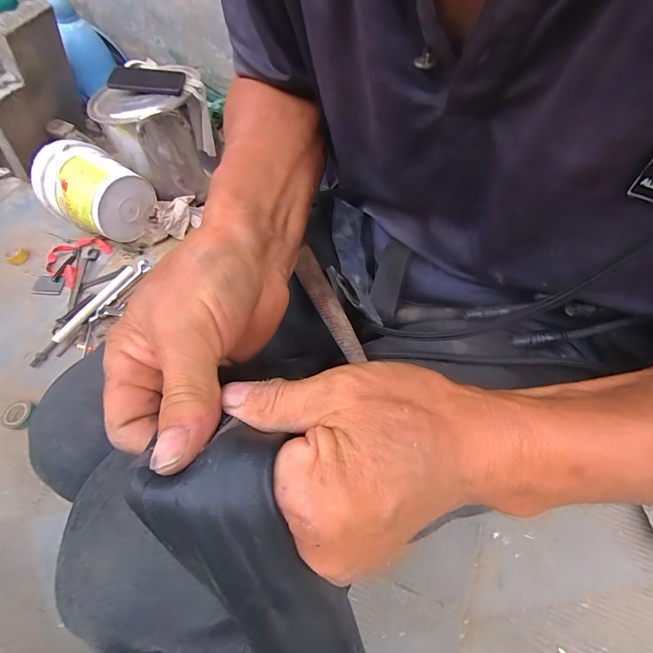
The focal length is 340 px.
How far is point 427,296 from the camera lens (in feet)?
0.884

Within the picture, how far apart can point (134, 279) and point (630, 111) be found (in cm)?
93.2

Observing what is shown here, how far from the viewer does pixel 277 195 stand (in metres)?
0.220

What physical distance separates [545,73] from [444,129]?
0.054 m

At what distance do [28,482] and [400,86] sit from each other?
829 mm

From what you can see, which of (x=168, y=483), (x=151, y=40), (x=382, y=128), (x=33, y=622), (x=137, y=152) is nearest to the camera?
(x=168, y=483)

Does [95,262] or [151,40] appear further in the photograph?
[151,40]

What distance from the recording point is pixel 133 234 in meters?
0.925

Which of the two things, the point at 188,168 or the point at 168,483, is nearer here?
the point at 168,483

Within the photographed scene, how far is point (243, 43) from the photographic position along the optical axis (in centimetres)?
25.9

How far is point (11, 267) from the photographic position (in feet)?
2.980

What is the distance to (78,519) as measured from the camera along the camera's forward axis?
0.523ft

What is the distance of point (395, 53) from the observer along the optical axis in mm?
162

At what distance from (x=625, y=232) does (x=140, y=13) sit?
1.404 meters

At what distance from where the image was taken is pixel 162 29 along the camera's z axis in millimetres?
1033

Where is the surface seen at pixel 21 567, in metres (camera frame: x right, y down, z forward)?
(-0.489, 0.386, 0.551)

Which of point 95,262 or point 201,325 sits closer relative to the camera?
point 201,325

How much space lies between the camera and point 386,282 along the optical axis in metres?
0.273

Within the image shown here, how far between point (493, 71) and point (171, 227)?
892 mm

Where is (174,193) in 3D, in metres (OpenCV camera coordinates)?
(-0.423, -0.372, 0.959)

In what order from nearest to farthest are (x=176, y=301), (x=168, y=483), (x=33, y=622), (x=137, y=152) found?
(x=168, y=483) → (x=176, y=301) → (x=33, y=622) → (x=137, y=152)

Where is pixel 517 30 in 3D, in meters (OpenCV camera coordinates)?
(0.069, -0.107, 0.124)

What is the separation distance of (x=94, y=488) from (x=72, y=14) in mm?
1437
